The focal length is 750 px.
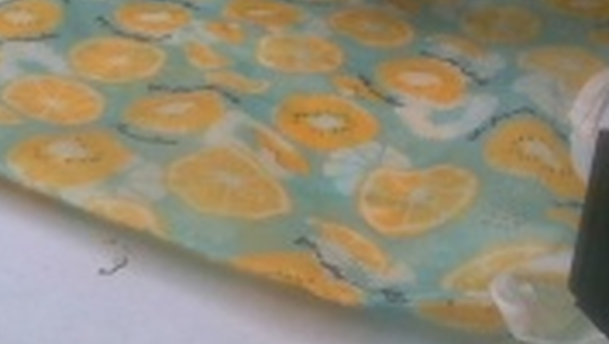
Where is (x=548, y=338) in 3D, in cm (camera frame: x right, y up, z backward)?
(7.2, -5.0, -25.1)

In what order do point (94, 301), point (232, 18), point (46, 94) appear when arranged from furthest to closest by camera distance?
point (232, 18) > point (46, 94) > point (94, 301)

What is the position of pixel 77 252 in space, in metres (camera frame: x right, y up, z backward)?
(-0.081, -0.029, -0.259)

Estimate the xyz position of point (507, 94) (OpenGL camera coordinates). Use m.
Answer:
(0.099, 0.040, -0.397)

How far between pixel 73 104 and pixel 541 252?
0.200 m

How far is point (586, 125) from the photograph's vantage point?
0.378m

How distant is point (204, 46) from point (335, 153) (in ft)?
0.355

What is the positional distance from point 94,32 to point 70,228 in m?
0.163

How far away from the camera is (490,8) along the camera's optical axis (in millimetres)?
487

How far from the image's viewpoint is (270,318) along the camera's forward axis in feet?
0.822

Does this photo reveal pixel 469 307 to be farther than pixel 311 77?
No

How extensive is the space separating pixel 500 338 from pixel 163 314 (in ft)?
0.358

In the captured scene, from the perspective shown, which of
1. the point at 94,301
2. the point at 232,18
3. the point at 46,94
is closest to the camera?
the point at 94,301

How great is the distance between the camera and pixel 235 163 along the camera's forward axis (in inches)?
12.38

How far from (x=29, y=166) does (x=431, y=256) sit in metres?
0.156

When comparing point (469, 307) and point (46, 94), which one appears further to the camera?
point (46, 94)

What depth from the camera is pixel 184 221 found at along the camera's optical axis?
10.89 inches

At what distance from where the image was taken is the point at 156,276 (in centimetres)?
25.6

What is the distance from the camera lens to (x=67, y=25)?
1.302 feet

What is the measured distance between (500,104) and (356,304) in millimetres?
171

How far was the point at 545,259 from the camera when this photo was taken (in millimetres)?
288

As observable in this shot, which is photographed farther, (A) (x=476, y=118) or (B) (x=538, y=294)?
(A) (x=476, y=118)

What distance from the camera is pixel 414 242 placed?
290 millimetres
